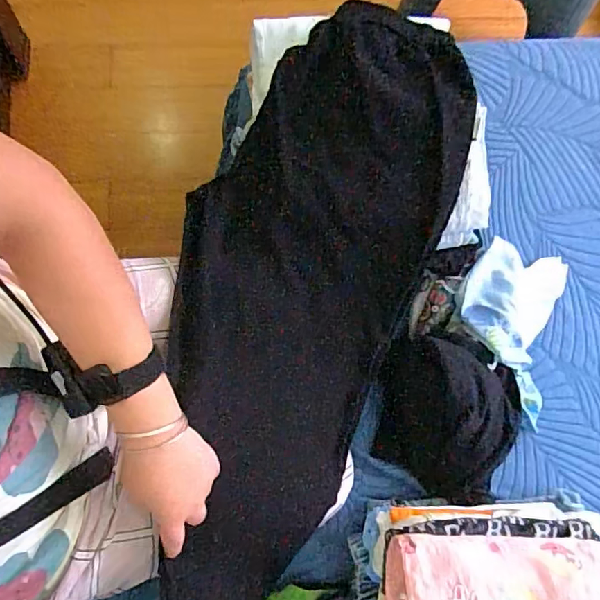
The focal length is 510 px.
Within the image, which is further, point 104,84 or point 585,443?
point 104,84

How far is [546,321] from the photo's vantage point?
76.2cm

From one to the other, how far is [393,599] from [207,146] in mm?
1167

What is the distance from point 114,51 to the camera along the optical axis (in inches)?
50.95

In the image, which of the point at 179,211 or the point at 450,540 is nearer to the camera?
the point at 450,540

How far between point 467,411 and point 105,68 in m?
1.220

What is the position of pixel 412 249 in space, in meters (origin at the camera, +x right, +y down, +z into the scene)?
(0.125, -0.055, 0.607)

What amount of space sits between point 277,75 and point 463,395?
0.440 m

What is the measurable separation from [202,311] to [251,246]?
0.316ft

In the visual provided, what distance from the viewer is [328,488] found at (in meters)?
0.580

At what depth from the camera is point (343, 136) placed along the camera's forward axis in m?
0.619

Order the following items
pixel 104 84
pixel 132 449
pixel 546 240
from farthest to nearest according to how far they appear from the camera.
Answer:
1. pixel 104 84
2. pixel 546 240
3. pixel 132 449

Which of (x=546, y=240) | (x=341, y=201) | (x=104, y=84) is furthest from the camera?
(x=104, y=84)

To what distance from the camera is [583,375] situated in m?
0.771

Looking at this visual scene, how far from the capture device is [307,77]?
63.3 centimetres

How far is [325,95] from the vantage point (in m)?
0.624

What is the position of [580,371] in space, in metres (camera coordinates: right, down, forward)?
(0.398, 0.106, 0.772)

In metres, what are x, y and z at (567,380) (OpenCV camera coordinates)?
(0.378, 0.120, 0.766)

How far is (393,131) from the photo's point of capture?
61.5 cm

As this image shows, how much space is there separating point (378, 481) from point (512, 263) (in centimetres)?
33.8

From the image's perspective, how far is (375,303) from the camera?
0.612 metres

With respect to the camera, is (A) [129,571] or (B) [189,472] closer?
(B) [189,472]

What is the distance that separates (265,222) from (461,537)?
408 millimetres
